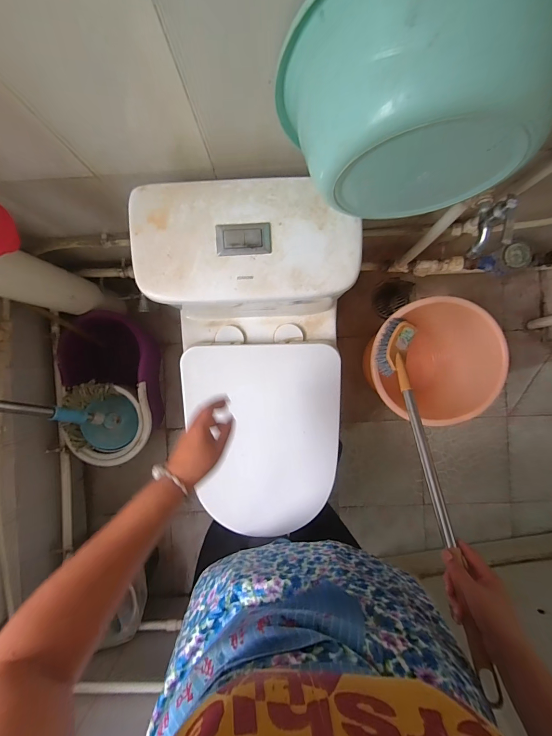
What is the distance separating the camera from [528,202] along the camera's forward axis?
3.202ft

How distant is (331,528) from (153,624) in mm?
674

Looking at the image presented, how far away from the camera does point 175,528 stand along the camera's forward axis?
45.92 inches

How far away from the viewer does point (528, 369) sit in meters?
1.142

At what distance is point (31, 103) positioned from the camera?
0.404m

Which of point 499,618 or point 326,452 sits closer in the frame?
point 499,618

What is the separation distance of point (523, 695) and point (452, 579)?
0.119m

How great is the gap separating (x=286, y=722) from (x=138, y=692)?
2.824 ft

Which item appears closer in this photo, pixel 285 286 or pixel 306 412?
pixel 285 286

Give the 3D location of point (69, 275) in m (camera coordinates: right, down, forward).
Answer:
(-0.546, -0.244, 0.873)

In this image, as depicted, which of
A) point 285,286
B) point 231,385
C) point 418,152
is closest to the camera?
point 418,152

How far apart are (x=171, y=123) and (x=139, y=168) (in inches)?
4.74

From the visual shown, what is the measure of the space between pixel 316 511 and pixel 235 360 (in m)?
0.395

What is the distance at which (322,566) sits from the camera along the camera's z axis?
57.1 centimetres

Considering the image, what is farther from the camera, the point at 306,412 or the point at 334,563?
the point at 306,412

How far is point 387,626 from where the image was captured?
0.394 m

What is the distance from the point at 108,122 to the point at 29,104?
87 mm

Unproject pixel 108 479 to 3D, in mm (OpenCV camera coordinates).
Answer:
(-598, 397, 1180)

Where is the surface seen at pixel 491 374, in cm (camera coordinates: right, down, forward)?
(57.2, 1.9, 87.9)

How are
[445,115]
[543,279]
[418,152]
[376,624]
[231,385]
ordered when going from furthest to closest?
[543,279] > [231,385] > [376,624] > [418,152] > [445,115]

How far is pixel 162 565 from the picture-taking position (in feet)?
3.725

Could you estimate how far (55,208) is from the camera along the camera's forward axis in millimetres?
676

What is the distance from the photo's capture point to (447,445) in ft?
3.844
